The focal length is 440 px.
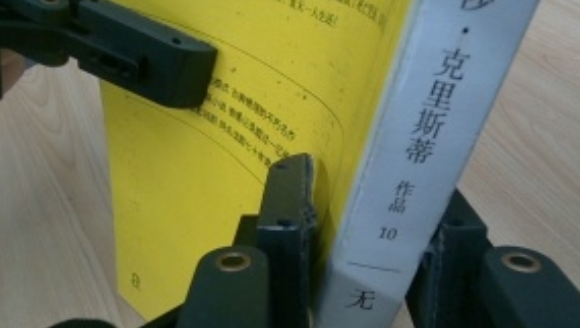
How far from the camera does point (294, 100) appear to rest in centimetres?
10.6

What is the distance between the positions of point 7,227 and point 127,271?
0.380ft

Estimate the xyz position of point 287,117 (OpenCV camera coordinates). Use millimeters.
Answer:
(0, -12, 115)

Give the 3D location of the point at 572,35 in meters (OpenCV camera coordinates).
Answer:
(0.188, -0.085, 0.281)

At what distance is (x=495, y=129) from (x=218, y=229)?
17.5cm

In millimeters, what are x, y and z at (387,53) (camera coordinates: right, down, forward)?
(14, -16, 64)

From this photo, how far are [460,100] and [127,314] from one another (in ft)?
0.722

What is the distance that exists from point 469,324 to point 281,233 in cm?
3.7

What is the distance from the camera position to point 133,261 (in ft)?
0.706

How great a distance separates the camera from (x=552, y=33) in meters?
0.286

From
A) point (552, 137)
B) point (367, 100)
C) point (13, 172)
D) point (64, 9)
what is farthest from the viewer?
point (13, 172)

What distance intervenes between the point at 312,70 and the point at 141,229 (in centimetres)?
13.6

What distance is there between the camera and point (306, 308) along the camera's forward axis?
0.254 feet

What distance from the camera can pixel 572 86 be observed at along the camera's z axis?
25.7 centimetres

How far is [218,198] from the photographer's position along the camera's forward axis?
158 millimetres

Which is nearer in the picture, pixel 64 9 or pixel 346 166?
pixel 346 166

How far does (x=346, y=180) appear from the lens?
73 millimetres

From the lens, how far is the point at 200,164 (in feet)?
0.526

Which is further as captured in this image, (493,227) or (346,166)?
(493,227)

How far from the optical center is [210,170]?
0.517 ft

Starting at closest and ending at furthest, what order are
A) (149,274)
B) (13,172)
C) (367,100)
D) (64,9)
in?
1. (367,100)
2. (64,9)
3. (149,274)
4. (13,172)

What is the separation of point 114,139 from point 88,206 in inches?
4.35
